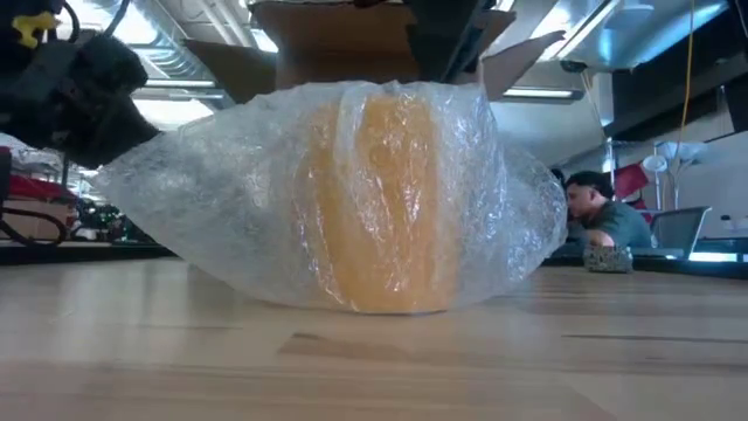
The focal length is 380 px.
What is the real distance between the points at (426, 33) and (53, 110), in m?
0.25
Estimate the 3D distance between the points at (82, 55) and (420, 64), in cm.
23.3
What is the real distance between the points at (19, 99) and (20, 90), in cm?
0.7
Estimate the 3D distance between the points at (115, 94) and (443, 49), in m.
0.31
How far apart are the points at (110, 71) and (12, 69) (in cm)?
7.1
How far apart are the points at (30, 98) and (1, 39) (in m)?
0.11
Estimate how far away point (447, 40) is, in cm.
24.4
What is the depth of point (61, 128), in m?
0.27
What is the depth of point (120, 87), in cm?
36.1
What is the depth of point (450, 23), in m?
0.24
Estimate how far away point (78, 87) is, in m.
0.32
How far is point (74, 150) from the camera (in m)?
0.32
